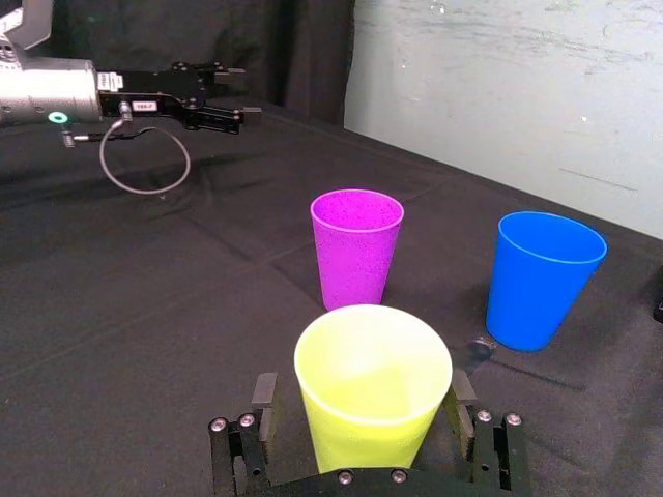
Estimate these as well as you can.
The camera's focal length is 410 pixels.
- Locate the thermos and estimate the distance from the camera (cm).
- No thermos in view, so I can't say.
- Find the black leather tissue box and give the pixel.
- This image doesn't seem to have a black leather tissue box in it.
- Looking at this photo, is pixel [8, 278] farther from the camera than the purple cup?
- yes
